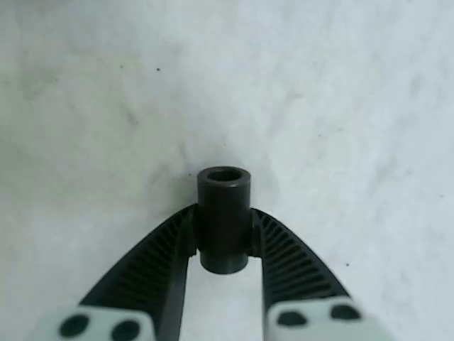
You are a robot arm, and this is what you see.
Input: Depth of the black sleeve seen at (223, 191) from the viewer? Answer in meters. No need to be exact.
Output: 0.12 meters.
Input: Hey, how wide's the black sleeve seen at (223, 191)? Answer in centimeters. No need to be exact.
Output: 2 centimeters.
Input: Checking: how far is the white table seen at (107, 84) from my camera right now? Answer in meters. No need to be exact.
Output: 0.13 meters.
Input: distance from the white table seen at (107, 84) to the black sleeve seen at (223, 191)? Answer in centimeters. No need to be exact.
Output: 6 centimeters.
